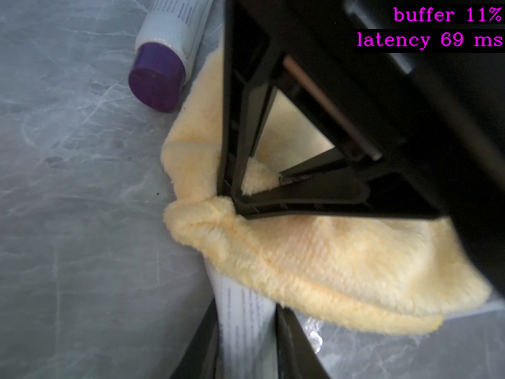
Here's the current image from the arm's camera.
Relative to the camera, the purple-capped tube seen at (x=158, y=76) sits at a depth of 11 cm.
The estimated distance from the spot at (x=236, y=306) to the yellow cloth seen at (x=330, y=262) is 4 cm.
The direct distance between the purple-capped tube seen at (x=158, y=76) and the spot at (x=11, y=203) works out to 8 cm.
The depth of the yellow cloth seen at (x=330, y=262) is 8 cm.
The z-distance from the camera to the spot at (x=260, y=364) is 8 cm.
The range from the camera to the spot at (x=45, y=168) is 10 cm.
